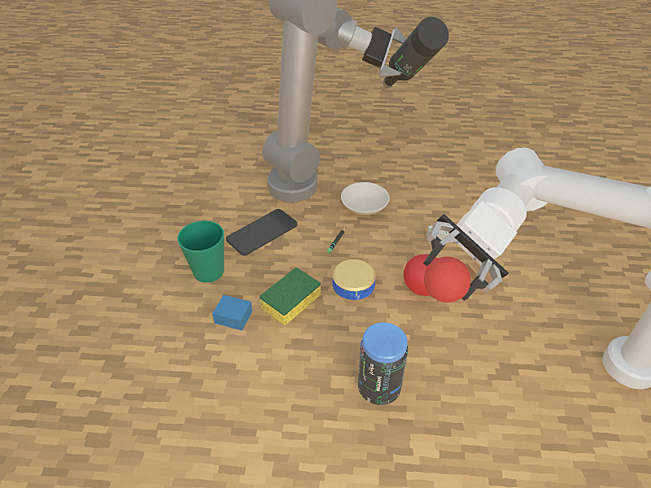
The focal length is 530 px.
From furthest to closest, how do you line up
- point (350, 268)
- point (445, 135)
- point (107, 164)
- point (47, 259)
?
1. point (445, 135)
2. point (107, 164)
3. point (47, 259)
4. point (350, 268)

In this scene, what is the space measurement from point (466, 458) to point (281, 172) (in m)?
0.71

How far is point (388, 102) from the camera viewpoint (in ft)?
5.25

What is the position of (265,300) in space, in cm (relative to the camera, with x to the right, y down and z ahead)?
(-11.1, 10.5, 99.4)

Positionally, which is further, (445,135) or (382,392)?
(445,135)

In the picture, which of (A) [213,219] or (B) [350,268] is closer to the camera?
(B) [350,268]

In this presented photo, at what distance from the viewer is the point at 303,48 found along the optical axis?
3.449 ft

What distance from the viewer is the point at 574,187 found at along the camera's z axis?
74.3 cm

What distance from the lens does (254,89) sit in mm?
1659

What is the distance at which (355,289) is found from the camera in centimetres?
101.5

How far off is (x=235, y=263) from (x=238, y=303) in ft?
0.46

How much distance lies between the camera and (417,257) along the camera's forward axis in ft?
3.36

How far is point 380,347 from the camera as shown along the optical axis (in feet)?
2.61

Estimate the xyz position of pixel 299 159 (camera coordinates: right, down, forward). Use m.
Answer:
(-0.057, -0.189, 1.184)

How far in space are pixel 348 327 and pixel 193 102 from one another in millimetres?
953

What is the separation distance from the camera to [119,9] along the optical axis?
2.15 m

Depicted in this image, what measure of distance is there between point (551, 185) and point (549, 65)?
1.21 m
